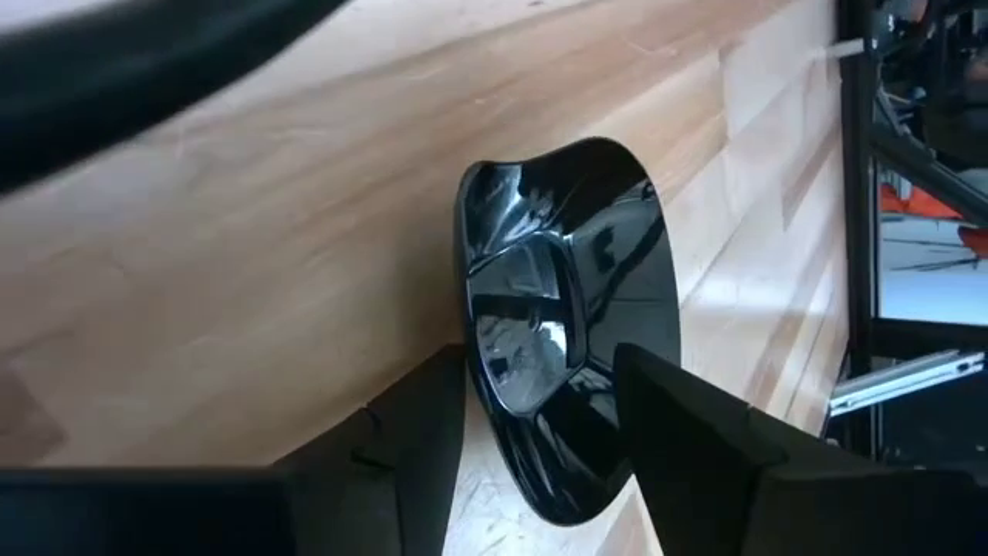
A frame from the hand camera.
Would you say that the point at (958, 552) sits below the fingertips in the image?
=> yes
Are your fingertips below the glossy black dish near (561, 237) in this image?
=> yes
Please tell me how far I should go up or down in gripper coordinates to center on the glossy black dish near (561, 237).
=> up 2.6 centimeters
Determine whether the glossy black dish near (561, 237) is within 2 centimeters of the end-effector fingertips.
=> no
